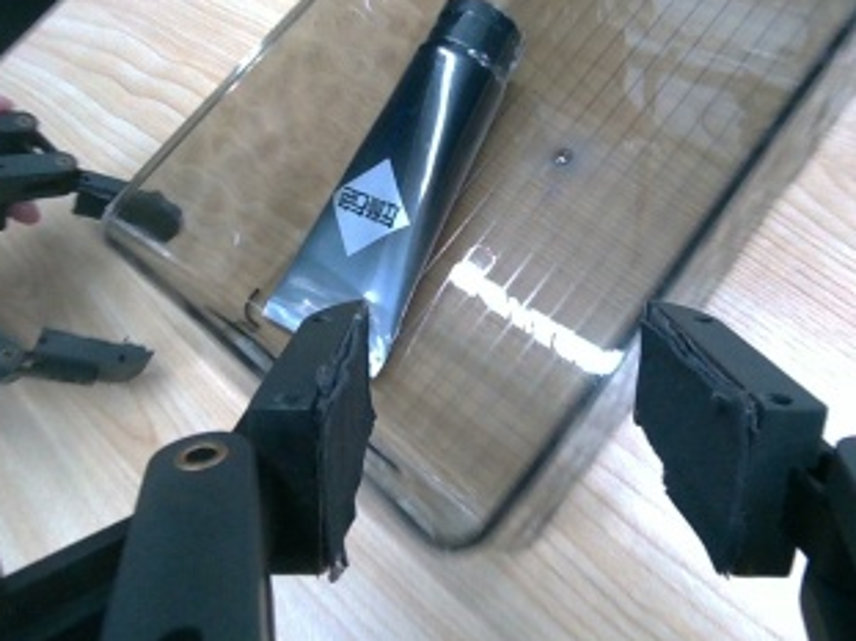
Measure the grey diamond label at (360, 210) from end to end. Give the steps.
True size ≈ 2.5 cm
Edges: (340, 221), (397, 192)
Apparent size = √((397 − 340)² + (221 − 192)²) = 64 px
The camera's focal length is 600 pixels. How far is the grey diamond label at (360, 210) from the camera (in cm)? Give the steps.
Distance = focal length × true size ÷ apparent size = 600 × 2.5 ÷ 64 = 23.4 cm
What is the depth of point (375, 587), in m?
0.198
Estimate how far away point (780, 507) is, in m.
0.072
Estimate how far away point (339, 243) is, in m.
0.227
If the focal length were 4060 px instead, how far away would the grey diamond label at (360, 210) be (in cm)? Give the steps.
Distance = focal length × true size ÷ apparent size = 4060 × 2.5 ÷ 64 = 158.6 cm
